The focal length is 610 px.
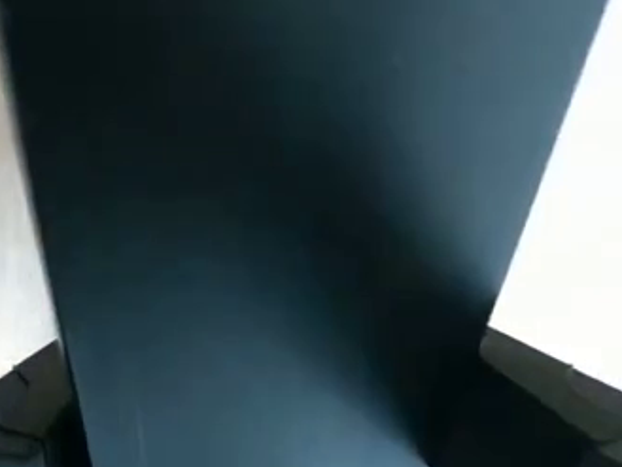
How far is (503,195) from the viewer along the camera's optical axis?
0.229 feet

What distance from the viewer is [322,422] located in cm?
8.0

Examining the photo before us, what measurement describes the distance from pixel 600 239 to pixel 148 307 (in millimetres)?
151

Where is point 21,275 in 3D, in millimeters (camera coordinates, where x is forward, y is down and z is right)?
(113, 8, -57)

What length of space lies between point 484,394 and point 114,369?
46mm

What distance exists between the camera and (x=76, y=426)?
0.206 ft

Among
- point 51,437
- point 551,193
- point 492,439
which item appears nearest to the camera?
point 51,437

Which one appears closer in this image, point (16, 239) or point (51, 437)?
point (51, 437)

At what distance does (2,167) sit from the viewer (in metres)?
0.099

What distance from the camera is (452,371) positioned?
3.32 inches

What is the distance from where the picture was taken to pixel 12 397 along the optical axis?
0.061m

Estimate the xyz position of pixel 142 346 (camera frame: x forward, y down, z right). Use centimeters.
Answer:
(6.2, 1.2, -1.8)

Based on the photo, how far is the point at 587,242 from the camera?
0.177m

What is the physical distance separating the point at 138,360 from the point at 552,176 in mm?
123

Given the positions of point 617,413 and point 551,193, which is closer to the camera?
point 617,413

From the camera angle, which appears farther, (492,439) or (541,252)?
(541,252)

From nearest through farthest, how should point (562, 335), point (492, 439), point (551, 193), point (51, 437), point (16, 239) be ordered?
point (51, 437) → point (492, 439) → point (16, 239) → point (551, 193) → point (562, 335)

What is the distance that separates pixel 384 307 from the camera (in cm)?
7.2

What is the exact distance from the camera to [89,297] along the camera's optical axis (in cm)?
5.5

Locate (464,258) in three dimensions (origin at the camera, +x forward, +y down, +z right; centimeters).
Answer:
(7.3, 0.3, 1.7)

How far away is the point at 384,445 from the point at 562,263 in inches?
4.31
